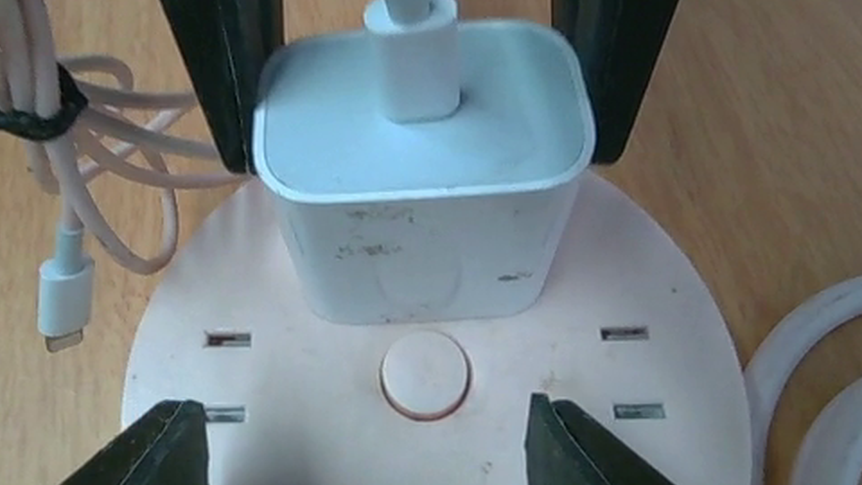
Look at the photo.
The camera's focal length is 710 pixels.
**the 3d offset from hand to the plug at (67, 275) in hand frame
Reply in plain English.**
Travel 4.9 centimeters left, 0.9 centimeters up and 2.6 centimeters forward.

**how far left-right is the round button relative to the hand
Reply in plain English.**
About 1.0 centimeters right, I think.

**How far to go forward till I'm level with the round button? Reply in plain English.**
The round button: 1.8 centimeters.

